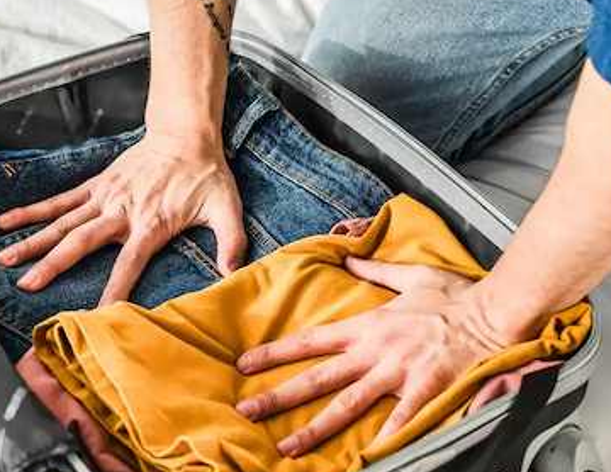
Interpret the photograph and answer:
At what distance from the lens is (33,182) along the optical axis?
1.03m

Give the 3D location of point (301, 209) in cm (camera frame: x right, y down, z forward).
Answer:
(0, -2, 102)

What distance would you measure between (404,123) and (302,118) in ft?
0.44

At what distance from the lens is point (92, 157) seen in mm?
1061

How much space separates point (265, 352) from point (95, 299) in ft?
0.56

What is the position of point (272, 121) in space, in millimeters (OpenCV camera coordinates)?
(-29, -101, 1070)

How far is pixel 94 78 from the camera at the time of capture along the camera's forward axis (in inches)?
43.5

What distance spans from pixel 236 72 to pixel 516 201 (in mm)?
293

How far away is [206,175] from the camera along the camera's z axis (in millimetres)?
1028

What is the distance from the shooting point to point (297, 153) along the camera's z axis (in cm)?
105

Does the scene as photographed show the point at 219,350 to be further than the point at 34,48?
No

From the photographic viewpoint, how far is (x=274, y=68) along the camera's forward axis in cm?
111

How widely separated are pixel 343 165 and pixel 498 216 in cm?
15

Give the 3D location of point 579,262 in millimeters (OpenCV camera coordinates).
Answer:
(180, 17, 798)

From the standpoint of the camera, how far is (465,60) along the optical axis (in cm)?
117

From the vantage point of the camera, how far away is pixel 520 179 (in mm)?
1180

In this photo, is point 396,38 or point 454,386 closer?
point 454,386

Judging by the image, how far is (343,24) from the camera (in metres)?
1.22

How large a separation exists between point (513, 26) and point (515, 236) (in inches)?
15.5

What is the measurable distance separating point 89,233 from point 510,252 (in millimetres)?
346

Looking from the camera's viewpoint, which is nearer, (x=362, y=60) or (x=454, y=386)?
(x=454, y=386)
